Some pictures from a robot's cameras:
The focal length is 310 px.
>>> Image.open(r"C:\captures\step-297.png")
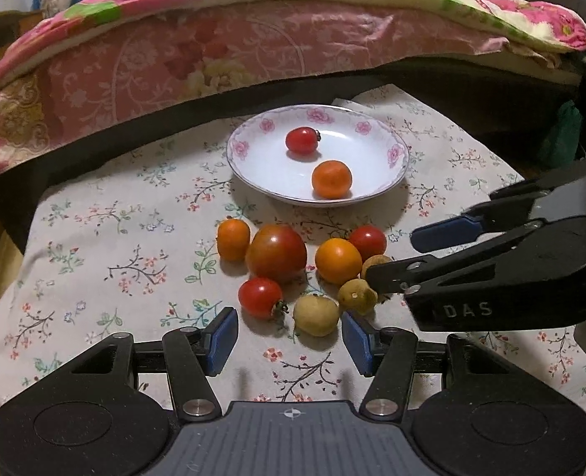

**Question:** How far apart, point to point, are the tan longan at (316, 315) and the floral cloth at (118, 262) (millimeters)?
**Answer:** ~173 mm

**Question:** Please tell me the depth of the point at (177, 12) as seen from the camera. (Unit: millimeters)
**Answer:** The camera is 280 mm from the point at (177, 12).

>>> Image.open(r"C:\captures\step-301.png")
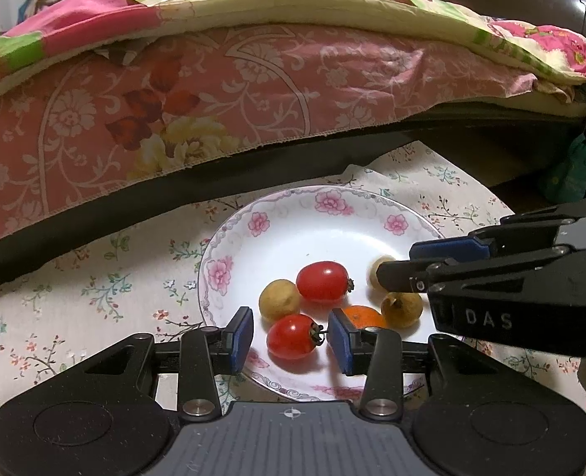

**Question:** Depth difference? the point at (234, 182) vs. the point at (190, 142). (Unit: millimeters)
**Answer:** It's 46 mm farther away.

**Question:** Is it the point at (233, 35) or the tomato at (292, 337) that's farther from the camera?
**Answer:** The point at (233, 35), it's more distant.

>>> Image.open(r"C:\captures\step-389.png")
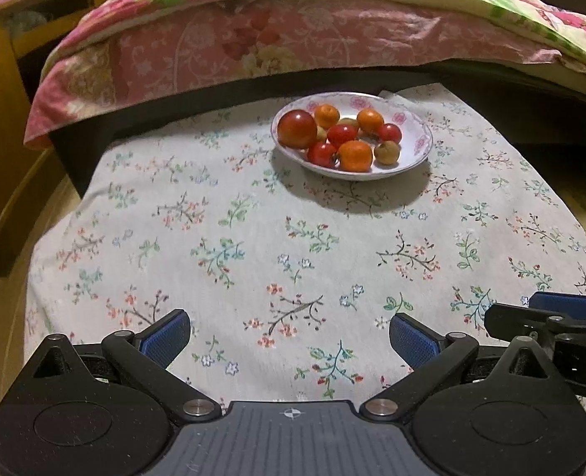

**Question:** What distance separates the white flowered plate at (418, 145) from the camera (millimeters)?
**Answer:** The depth is 323 mm.

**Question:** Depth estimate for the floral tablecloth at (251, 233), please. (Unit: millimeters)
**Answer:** Around 275 mm.

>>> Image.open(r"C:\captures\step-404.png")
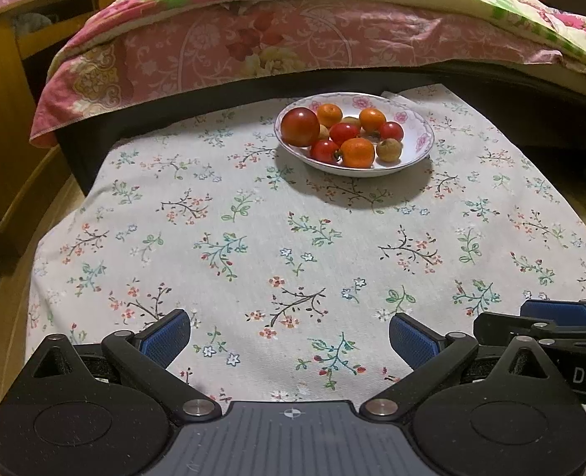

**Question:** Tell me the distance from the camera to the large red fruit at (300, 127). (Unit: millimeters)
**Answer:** 299 mm.

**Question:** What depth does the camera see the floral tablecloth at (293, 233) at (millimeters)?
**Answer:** Roughly 272 mm.

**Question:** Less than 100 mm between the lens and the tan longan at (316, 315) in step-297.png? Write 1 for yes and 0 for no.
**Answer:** 0

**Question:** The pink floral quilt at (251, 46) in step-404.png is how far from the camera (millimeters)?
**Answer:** I'd estimate 369 mm.

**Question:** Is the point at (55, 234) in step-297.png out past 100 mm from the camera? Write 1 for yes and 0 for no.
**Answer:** 1

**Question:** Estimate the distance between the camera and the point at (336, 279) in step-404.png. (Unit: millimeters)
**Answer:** The depth is 238 mm.

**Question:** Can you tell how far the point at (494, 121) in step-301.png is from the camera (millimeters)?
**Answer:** Depth: 436 mm.

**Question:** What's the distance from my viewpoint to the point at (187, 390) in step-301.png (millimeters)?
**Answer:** Roughly 66 mm.

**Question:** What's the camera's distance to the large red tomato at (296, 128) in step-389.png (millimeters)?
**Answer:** 295 mm, roughly.

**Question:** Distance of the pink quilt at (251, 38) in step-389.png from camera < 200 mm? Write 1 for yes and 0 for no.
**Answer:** 0

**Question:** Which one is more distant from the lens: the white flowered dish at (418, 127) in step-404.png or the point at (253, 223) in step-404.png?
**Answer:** The white flowered dish at (418, 127) in step-404.png is the farther one.

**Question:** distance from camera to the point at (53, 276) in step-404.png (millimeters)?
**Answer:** Estimated at 240 mm.

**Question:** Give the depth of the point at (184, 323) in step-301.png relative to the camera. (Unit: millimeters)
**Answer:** 200 mm or so.

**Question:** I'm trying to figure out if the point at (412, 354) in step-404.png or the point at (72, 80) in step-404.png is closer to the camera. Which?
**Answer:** The point at (412, 354) in step-404.png is nearer the lens.

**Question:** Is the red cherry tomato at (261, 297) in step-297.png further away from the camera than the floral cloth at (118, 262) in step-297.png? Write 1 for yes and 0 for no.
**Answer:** 0

